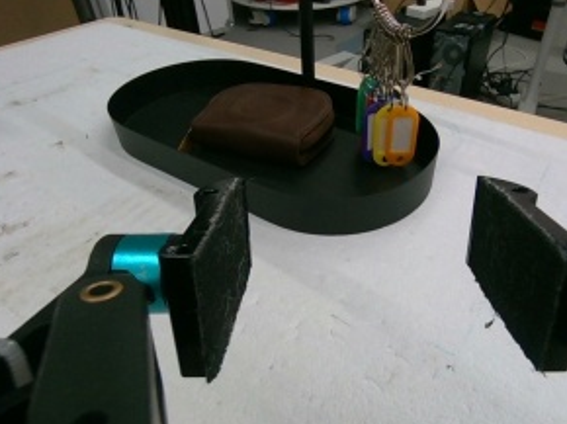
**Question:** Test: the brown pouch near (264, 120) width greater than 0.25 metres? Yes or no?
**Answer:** no

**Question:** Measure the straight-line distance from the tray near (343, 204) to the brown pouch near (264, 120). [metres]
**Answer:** 0.122 metres

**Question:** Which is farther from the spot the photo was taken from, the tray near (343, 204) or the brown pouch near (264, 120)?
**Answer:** the brown pouch

